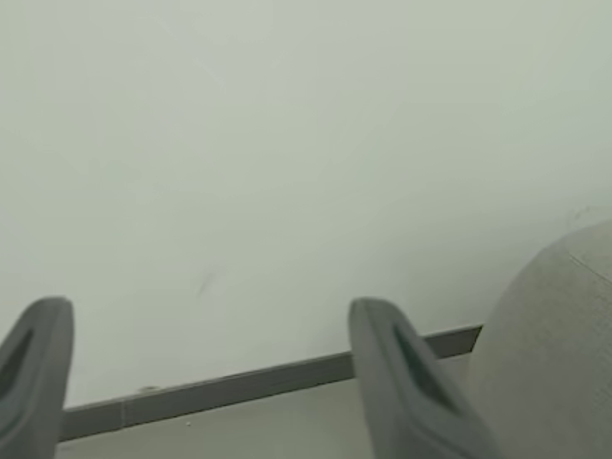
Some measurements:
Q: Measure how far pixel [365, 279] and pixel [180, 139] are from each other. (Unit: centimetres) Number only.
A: 32.4
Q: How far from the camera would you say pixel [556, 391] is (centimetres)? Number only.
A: 62.9
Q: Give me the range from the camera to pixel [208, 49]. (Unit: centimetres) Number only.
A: 70.1
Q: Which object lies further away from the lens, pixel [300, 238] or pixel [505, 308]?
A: pixel [300, 238]
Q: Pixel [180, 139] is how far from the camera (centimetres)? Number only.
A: 72.5
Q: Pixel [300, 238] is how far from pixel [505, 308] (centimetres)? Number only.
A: 25.4
